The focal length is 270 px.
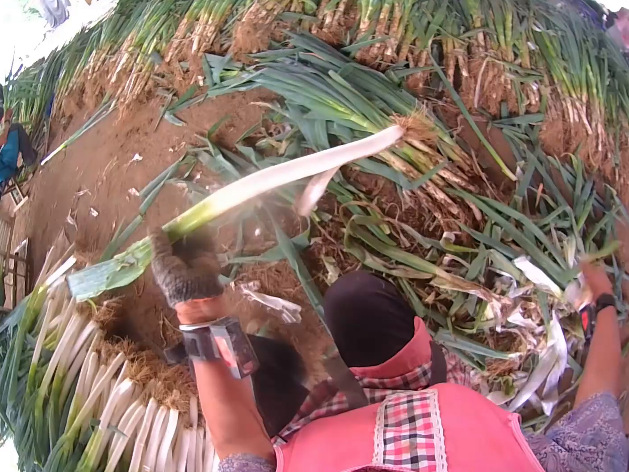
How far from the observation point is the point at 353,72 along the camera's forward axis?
0.832 metres

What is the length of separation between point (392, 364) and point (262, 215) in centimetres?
61.2

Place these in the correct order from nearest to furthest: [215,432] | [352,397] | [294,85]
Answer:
[215,432], [352,397], [294,85]

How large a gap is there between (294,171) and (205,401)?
0.296 metres

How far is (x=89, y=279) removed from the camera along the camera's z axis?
0.315 m

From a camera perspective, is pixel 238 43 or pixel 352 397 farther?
pixel 238 43

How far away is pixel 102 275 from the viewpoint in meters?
0.310

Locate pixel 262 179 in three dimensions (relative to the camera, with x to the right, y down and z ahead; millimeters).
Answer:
(-60, -66, 311)

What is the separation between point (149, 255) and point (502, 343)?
2.877 feet

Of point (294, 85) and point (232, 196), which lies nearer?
point (232, 196)

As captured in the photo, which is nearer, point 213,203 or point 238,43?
point 213,203

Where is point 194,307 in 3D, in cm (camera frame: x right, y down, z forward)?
(-13.4, 8.0, 28.1)

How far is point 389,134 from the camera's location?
0.313m

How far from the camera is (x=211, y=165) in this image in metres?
0.921

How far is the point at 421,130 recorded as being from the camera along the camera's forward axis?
32.14 inches

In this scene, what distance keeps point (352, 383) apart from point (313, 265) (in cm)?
44.3

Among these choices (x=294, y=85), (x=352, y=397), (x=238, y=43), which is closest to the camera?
(x=352, y=397)

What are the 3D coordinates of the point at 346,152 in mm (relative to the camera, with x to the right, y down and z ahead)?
(38, -97, 311)

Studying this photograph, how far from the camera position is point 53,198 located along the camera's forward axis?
41.46 inches

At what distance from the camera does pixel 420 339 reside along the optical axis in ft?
1.207

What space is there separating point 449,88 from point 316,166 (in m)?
0.893

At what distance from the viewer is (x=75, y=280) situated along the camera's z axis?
1.082 feet

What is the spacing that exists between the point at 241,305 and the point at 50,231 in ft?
4.206
